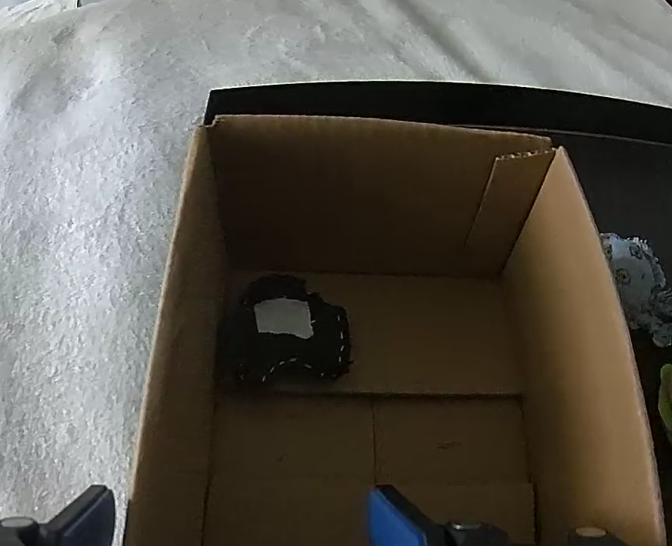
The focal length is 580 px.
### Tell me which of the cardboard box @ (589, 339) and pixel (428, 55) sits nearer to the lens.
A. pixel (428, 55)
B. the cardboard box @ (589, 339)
B

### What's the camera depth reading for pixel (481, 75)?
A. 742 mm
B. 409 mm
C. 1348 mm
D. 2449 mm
B

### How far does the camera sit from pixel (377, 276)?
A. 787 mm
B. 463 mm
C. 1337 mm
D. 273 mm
D

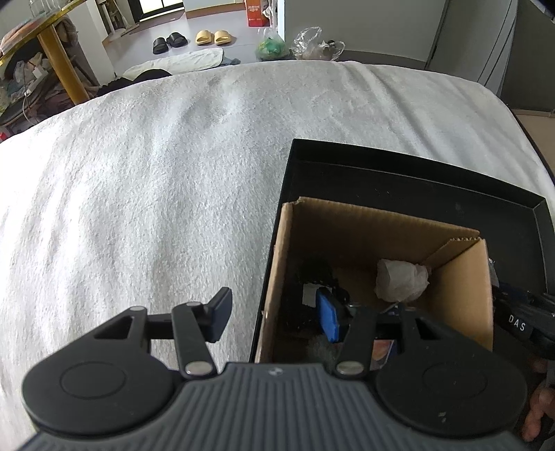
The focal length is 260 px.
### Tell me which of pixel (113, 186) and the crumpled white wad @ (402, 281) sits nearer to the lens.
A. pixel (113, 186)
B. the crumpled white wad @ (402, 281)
B

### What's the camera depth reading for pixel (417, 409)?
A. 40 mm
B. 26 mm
A

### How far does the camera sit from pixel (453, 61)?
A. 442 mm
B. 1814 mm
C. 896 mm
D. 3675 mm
C

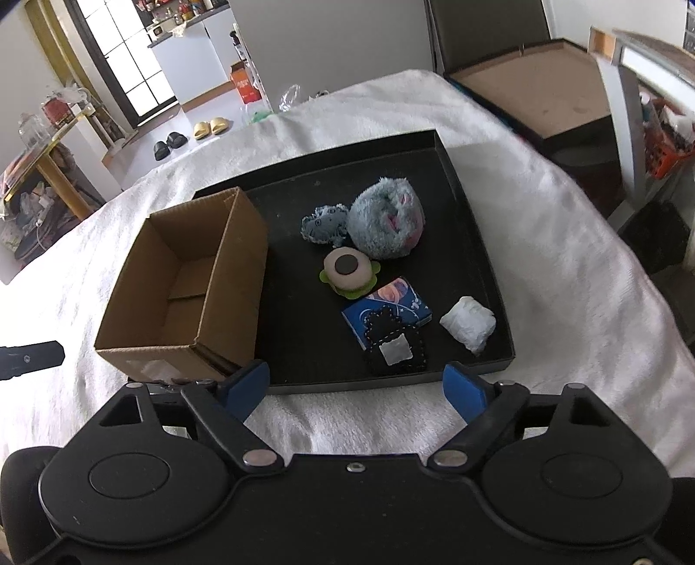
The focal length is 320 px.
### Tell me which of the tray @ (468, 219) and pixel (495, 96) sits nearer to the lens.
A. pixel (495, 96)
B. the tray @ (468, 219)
B

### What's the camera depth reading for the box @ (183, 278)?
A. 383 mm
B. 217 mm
A

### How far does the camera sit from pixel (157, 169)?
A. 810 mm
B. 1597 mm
B

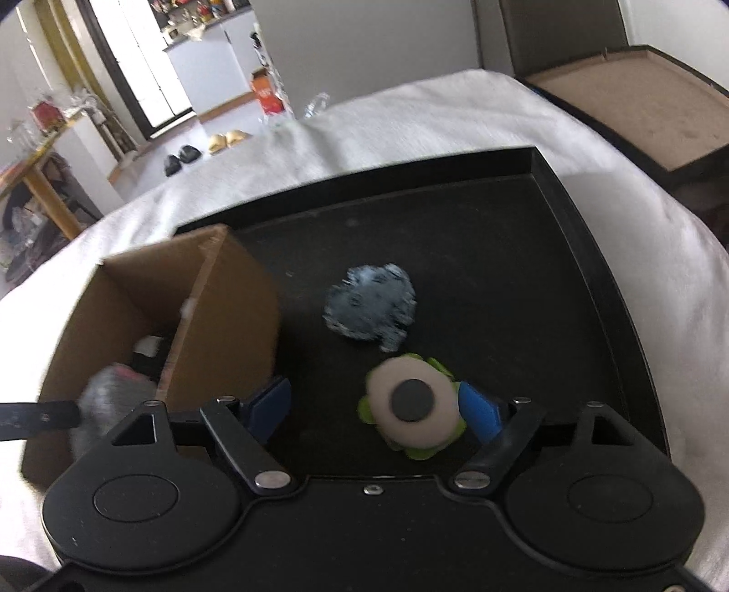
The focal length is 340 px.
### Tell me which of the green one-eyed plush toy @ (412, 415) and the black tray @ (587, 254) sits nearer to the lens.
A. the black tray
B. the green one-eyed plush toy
B

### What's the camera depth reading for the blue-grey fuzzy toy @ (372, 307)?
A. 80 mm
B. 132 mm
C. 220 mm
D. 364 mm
C

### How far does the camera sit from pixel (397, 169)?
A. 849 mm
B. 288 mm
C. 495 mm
B

